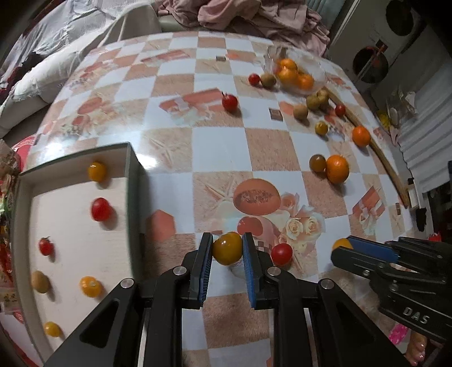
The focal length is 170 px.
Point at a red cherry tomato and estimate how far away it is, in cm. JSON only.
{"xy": [282, 253], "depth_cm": 15.2}
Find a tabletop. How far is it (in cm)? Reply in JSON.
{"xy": [220, 147], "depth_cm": 19.9}
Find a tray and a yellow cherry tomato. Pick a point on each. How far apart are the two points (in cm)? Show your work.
Tray: at (131, 181), depth ≈ 14.3 cm
Yellow cherry tomato: at (227, 248), depth ≈ 11.2 cm
Gap across the image ≈ 10.1 cm
Depth gap = 14.3 − 11.2 = 3.1 cm
Straight-line distance = √(gap across the image² + depth gap²) = √(10.1² + 3.1²) = 10.6 cm
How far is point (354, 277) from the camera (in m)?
0.17
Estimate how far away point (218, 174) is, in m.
0.19
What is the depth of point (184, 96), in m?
0.22
